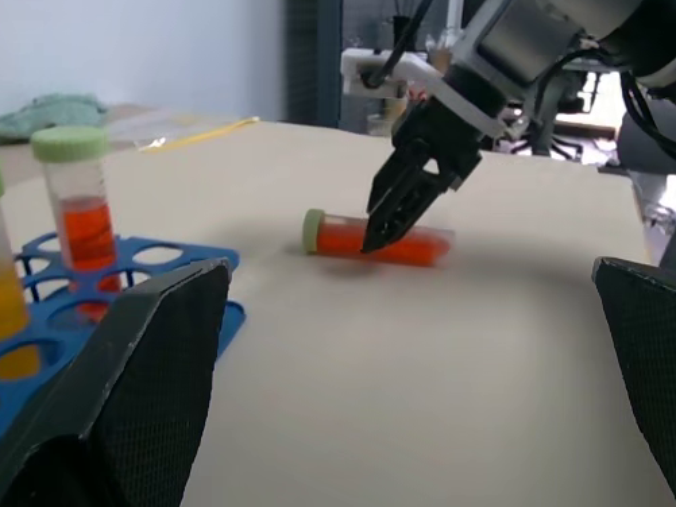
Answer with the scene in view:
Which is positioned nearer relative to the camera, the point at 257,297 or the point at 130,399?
the point at 130,399

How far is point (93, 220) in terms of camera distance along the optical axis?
28.0 centimetres

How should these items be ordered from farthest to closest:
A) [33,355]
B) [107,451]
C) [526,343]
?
[526,343] → [33,355] → [107,451]

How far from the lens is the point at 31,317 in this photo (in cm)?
24.9

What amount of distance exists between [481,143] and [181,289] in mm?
333

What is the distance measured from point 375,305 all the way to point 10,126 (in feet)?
2.205

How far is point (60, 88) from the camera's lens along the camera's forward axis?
0.904 m

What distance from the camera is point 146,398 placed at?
0.068 metres

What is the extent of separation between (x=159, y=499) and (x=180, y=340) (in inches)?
0.82

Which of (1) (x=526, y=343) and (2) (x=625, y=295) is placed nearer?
(2) (x=625, y=295)

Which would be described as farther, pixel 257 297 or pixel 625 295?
pixel 257 297

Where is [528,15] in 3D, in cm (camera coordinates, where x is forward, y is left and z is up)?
(31.2, -11.5, 14.5)

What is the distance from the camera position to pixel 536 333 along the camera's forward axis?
34.1cm

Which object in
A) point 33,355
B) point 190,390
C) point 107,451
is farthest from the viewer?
point 33,355

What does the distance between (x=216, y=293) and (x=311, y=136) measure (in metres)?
0.712

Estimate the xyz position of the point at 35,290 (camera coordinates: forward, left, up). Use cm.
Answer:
(30.4, 16.8, -2.1)

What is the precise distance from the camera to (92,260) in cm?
28.7

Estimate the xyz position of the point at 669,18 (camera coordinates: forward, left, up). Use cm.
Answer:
(28.4, -18.7, 13.3)

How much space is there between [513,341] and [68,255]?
263 mm

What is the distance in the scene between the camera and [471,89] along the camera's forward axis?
343 millimetres

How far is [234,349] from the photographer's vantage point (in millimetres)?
333

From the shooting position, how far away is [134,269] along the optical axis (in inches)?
11.66

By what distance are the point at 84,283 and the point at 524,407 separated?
0.787 feet
